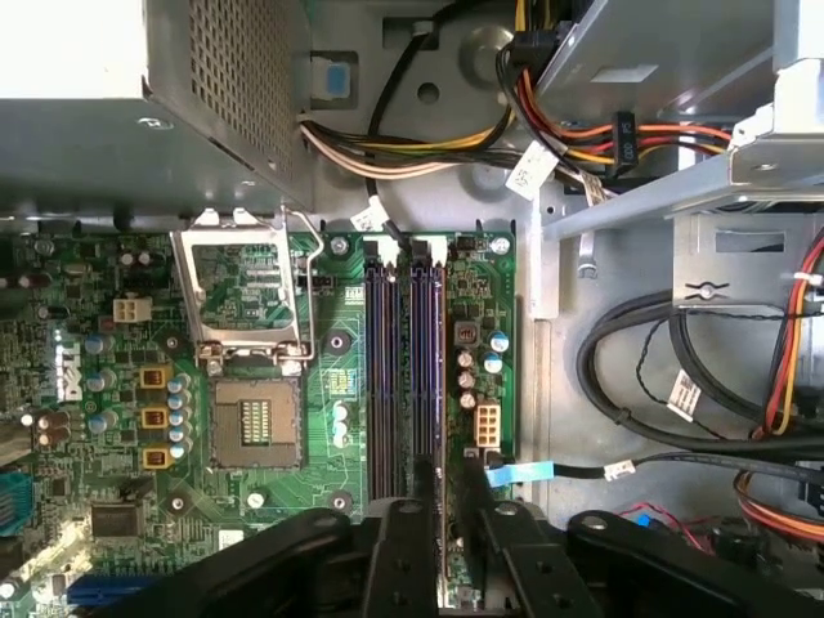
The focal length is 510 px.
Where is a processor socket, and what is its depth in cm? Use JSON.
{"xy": [255, 417], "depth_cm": 23.3}
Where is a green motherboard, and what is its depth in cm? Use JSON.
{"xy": [115, 385], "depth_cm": 23.2}
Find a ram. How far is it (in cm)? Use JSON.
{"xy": [438, 385], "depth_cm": 21.5}
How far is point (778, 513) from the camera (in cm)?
21.1
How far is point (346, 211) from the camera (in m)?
0.238
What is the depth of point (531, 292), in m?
0.241
